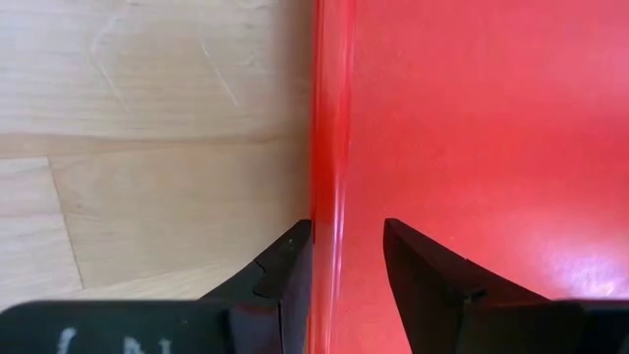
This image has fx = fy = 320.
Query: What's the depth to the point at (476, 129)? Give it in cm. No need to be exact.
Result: 14 cm.
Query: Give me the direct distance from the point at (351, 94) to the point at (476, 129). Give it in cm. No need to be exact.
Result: 6 cm.
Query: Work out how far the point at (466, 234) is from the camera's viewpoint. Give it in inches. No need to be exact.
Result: 6 in.
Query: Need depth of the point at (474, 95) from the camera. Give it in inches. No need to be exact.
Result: 5 in.
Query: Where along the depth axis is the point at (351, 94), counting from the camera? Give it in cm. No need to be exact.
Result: 12 cm.
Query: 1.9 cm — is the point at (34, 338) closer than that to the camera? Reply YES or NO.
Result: NO.
